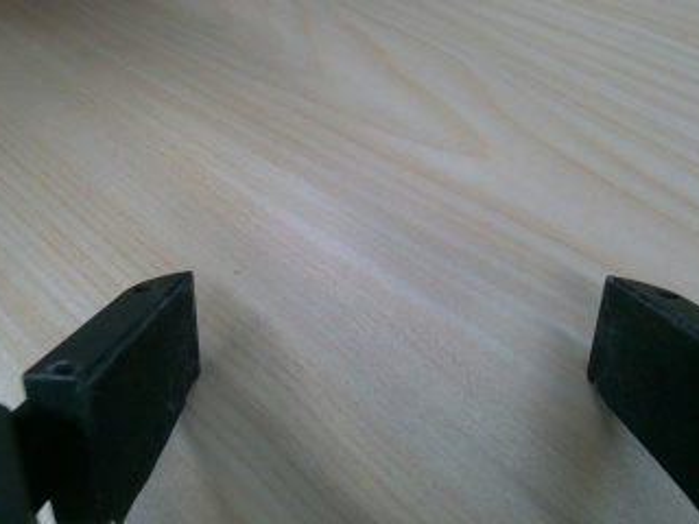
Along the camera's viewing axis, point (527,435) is 9.6 centimetres out.
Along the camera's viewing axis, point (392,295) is 11.0 centimetres out.
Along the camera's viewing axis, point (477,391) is 10.0 centimetres out.
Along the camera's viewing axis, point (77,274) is 11.2 centimetres out.
